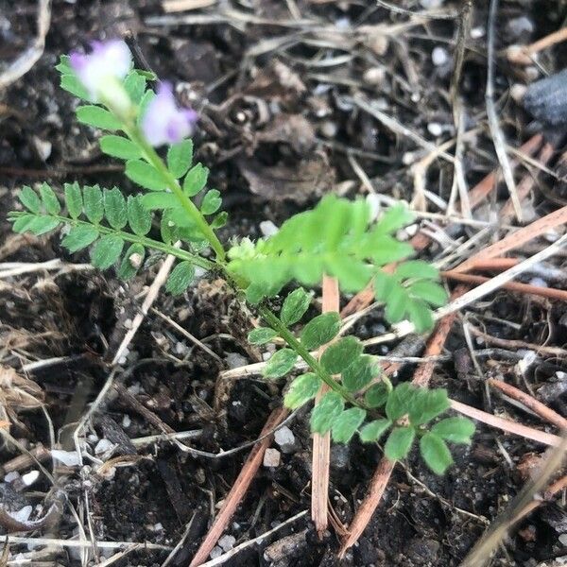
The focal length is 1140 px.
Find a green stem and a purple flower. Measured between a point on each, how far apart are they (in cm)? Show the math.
Green stem: at (177, 190), depth ≈ 11.7 cm
Purple flower: at (166, 118), depth ≈ 12.7 cm
Gap in the image plane ≈ 0.9 cm
Depth gap = 12.7 − 11.7 = 1.0 cm
Total distance = √(gap in the image plane² + depth gap²) = √(0.9² + 1.0²) = 1.3 cm
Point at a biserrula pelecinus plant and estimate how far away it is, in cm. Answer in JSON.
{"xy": [248, 260], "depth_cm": 11.7}
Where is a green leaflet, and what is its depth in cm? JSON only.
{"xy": [320, 330], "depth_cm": 12.8}
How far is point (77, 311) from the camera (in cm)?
15.2
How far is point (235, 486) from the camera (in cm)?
14.0
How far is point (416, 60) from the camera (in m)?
0.176
